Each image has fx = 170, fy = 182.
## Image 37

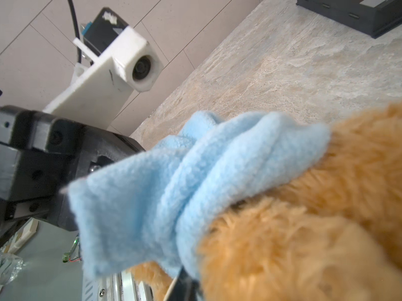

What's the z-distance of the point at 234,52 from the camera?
47.4 cm
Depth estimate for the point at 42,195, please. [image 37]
10.4 cm
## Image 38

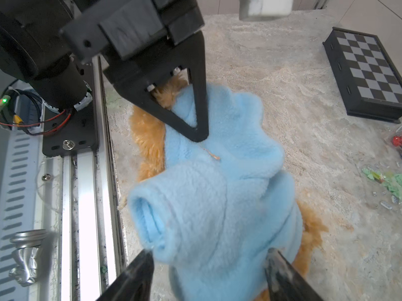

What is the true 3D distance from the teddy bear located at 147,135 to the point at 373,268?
34.8 cm
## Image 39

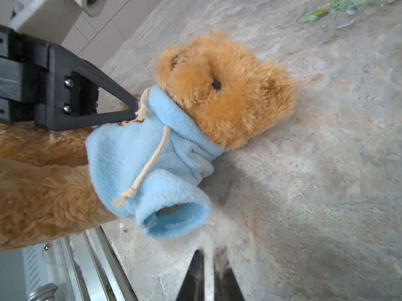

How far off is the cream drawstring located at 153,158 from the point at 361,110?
21.3 cm
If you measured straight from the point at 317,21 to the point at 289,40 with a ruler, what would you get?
4.3 cm
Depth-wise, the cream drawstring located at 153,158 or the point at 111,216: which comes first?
The cream drawstring located at 153,158
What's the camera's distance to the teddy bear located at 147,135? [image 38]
14.9 cm
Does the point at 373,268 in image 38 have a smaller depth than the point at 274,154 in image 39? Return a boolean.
False
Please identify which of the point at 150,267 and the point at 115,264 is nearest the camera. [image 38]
The point at 150,267
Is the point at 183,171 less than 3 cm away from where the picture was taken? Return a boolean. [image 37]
False
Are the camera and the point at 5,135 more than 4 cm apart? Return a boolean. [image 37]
True
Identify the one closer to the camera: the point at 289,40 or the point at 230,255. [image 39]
The point at 230,255
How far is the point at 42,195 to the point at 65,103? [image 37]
5.9 cm
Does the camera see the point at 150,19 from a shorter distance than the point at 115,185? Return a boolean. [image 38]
True
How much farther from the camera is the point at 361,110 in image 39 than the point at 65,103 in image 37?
5.1 cm
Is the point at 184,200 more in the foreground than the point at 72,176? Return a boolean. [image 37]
True
